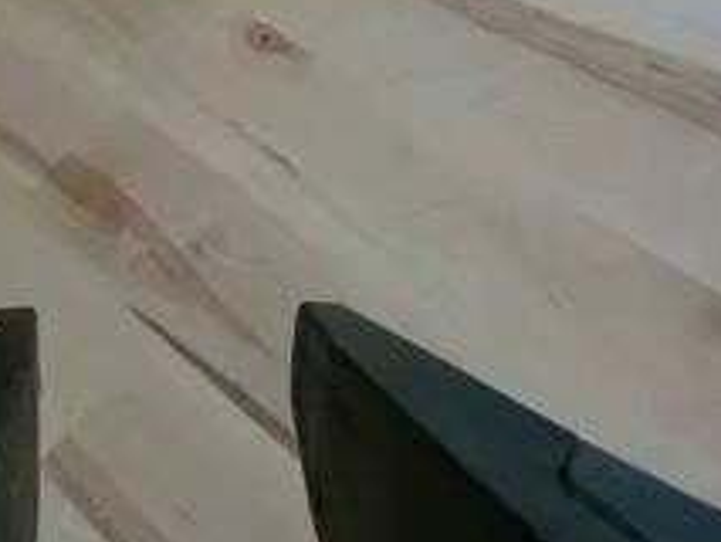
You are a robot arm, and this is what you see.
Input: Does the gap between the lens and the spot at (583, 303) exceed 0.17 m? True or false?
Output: True
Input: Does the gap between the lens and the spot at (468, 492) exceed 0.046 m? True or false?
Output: True
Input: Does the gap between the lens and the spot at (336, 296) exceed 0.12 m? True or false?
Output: True
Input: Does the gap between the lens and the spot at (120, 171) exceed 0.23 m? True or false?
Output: True
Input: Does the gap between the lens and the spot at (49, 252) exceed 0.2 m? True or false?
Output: True
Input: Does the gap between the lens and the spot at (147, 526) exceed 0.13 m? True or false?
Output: True
